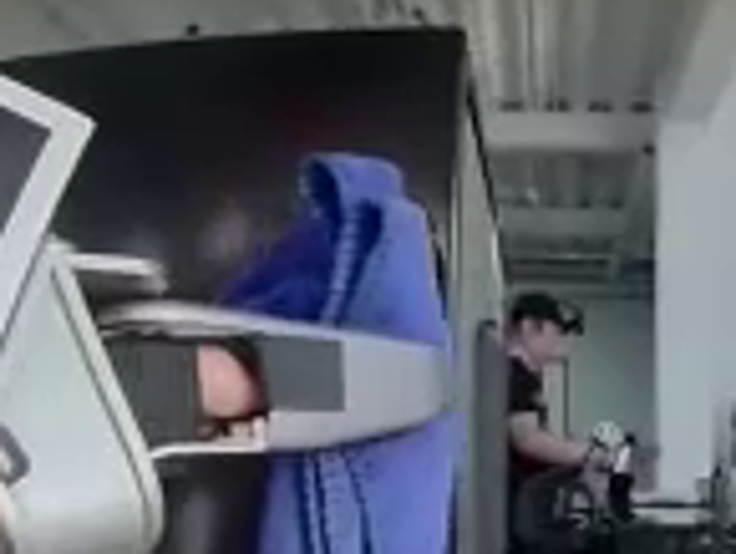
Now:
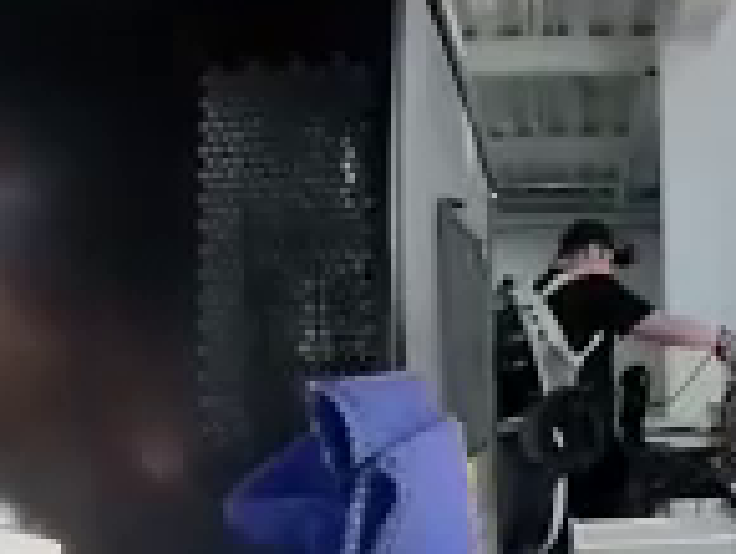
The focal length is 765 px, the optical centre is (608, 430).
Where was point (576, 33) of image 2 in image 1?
[576, 109]
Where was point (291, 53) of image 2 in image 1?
hidden
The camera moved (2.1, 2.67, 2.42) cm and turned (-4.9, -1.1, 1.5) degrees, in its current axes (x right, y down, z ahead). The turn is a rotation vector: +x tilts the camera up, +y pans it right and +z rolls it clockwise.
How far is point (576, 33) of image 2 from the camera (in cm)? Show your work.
Match in image 1: (576, 109)
Lens distortion: too large to triangulate
Depth by eye ~ 385.9 cm
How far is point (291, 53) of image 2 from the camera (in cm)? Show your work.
Match in image 1: hidden, so can't triangulate
Depth by eye ~ 25.0 cm
